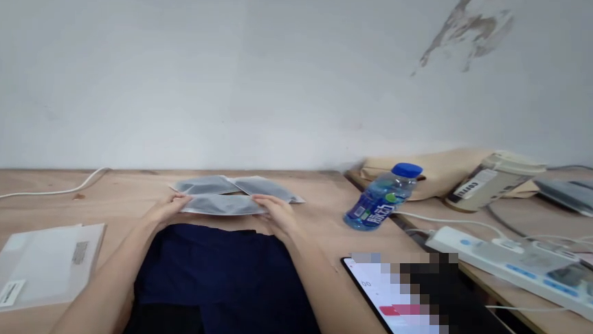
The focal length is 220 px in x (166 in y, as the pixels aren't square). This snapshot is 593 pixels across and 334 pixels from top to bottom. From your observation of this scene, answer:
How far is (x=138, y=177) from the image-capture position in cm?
53.9

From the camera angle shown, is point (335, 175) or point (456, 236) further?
point (335, 175)

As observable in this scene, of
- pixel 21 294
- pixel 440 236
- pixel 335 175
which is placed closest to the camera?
pixel 21 294

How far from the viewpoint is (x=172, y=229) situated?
0.380 meters

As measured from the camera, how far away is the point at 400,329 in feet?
1.180

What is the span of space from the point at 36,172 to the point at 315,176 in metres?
0.854

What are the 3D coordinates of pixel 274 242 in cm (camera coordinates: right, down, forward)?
(-4.0, 20.1, 44.5)

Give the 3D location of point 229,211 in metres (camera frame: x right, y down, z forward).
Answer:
(-0.127, 0.117, 0.424)

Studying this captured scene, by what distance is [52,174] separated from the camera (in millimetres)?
438

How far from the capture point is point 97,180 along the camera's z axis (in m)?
0.478

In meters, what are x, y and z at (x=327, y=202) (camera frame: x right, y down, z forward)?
(0.075, 0.126, 0.650)

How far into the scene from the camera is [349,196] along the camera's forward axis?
0.706 m

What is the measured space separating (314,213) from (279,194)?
10.4cm

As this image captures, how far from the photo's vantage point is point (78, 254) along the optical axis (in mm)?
280

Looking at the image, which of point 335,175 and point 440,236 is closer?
point 440,236

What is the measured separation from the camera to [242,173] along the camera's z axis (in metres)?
0.691

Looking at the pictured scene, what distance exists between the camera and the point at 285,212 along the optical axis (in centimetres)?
40.3

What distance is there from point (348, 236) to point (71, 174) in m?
0.771

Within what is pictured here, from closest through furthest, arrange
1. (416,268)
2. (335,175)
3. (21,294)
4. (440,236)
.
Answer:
(21,294), (416,268), (440,236), (335,175)

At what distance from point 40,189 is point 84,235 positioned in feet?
0.887

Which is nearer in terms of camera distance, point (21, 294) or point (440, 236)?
point (21, 294)

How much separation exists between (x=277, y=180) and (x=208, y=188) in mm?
222

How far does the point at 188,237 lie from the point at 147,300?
0.150 meters
